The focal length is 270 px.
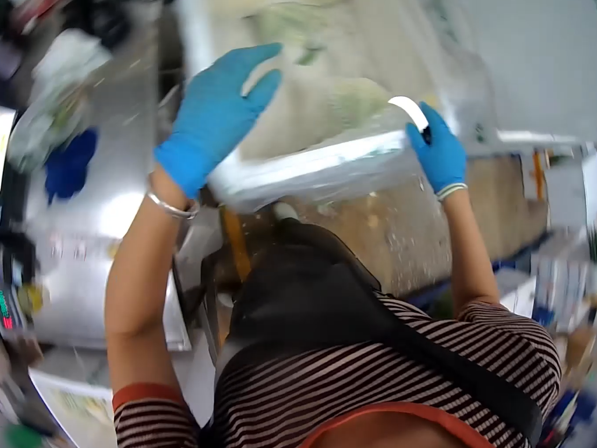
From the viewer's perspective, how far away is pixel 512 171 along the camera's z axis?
5.168 feet

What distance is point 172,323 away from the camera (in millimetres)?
666

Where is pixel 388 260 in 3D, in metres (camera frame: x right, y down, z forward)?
(0.554, 0.229, 1.606)

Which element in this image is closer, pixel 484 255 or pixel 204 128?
pixel 204 128

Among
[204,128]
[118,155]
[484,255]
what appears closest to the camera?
[204,128]

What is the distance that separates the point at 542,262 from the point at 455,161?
224.8cm

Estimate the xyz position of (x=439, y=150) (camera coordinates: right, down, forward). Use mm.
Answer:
(225, -113, 380)

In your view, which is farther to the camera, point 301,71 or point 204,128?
point 301,71

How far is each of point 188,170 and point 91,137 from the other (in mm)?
602

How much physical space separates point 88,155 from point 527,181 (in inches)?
108.74

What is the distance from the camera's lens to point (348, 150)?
0.400 metres

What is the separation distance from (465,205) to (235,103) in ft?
1.211

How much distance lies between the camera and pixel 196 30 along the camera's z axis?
0.351m

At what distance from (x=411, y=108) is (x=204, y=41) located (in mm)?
367

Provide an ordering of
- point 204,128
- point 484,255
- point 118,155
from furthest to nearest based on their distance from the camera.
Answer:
point 118,155 > point 484,255 > point 204,128

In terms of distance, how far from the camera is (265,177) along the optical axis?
1.270ft

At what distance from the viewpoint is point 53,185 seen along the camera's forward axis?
53.6 cm

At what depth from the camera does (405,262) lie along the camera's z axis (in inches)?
64.54

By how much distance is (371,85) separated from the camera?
0.573m

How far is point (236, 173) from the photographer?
37.6 centimetres

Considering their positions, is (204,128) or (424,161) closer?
(204,128)

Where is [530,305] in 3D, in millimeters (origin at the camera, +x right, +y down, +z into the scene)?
(1538, 576, 1252)

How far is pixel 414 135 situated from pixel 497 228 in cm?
167.6
